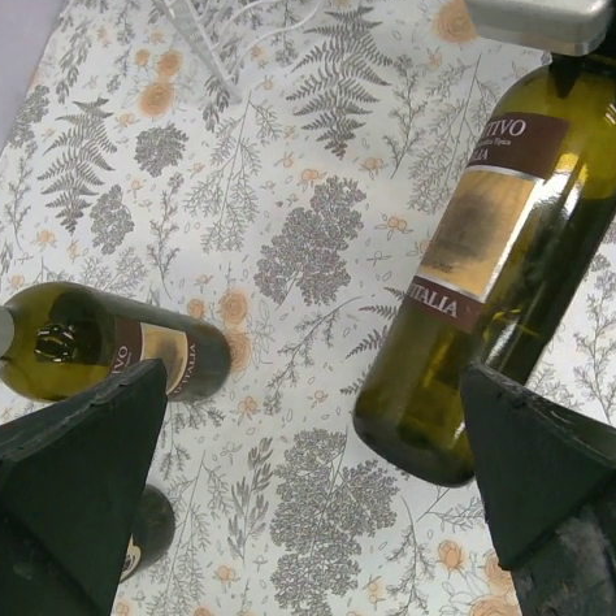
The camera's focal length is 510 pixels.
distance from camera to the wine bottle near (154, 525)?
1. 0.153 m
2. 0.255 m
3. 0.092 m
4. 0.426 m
4.
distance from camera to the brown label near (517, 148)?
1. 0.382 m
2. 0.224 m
2.
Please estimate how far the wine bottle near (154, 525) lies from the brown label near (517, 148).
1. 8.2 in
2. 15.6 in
2.
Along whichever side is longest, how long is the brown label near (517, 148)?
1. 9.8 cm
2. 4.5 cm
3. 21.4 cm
1.
